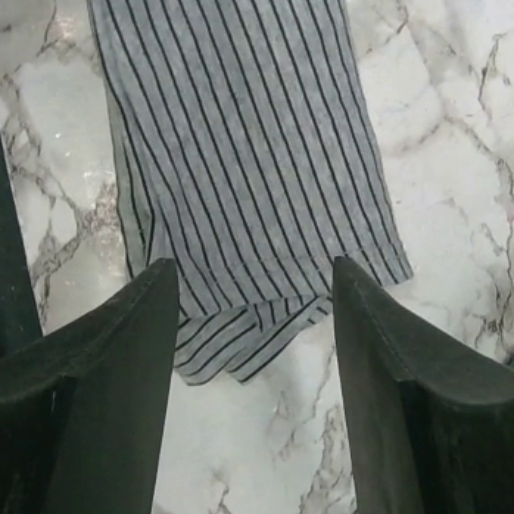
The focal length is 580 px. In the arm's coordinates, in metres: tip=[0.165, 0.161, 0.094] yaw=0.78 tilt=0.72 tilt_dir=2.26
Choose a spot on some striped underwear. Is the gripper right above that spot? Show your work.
Striped underwear: pixel (252, 183)
Going straight down, the gripper lands at: (244, 212)
Gap right in the picture ≈ 0.003 m
Gap up in the picture ≈ 0.011 m
Picture right, in the arm's axes = (cos(yaw), sin(yaw)) = (cos(0.78), sin(0.78)) = (0.711, 0.703)
Picture up, in the arm's axes = (-sin(yaw), cos(yaw)) = (-0.703, 0.711)
Move = gap right * picture right + gap up * picture up = 0.003 * (0.711, 0.703) + 0.011 * (-0.703, 0.711) = (-0.006, 0.010) m
Target = tip + move = (0.165, 0.161) + (-0.006, 0.010) = (0.159, 0.171) m
Distance to move = sqrt((-0.006)^2 + 0.010^2) = 0.012 m
Lined up (within 0.02 m)? 0.012 < 0.02, so yes
